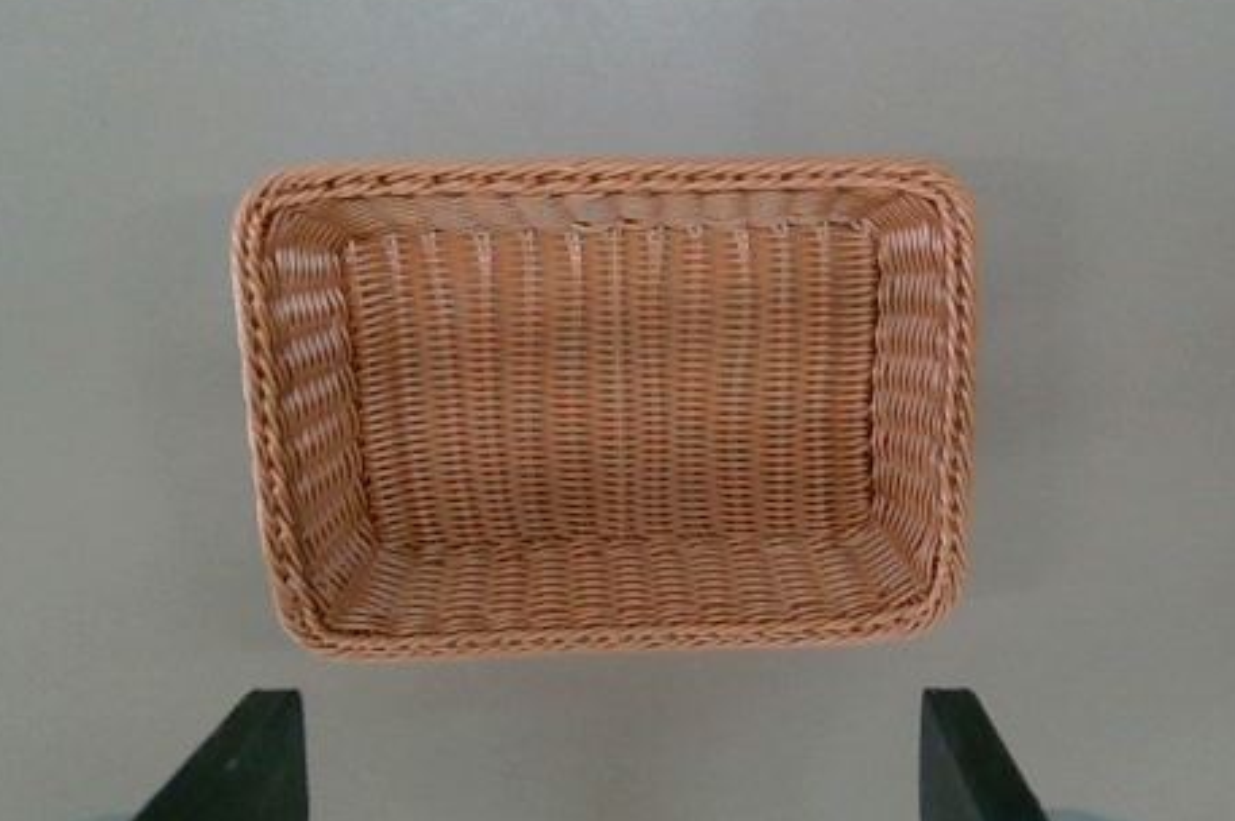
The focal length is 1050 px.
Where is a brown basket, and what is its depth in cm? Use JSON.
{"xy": [603, 179], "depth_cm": 47.7}
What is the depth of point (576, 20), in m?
0.516
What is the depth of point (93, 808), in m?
0.589
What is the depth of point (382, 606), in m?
0.537
